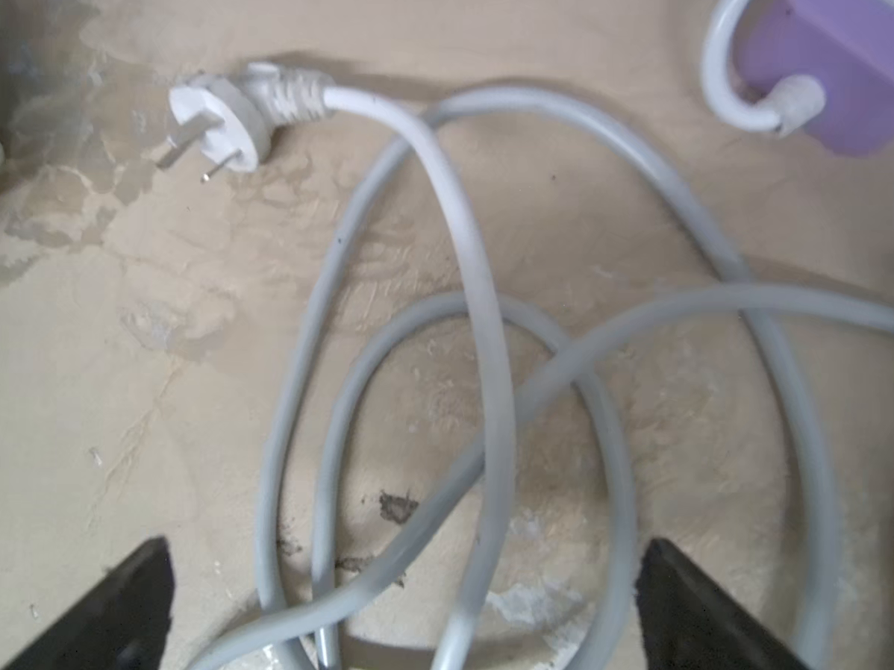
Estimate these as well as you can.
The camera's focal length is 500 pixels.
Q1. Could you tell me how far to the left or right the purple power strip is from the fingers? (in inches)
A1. 4.2 right

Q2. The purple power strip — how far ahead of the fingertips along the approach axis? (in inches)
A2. 3.2

